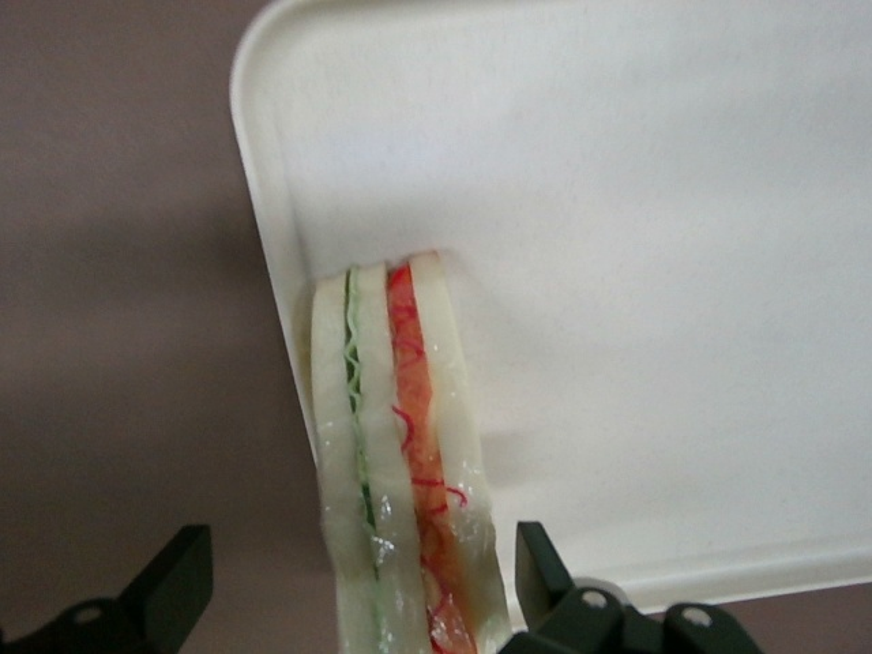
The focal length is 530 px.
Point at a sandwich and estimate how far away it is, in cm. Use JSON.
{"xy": [397, 448], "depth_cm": 15.5}
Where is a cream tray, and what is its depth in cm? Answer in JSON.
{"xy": [653, 274], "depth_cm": 20.7}
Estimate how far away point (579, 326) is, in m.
0.21
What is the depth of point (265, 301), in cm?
20.4
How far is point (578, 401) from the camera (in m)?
0.22
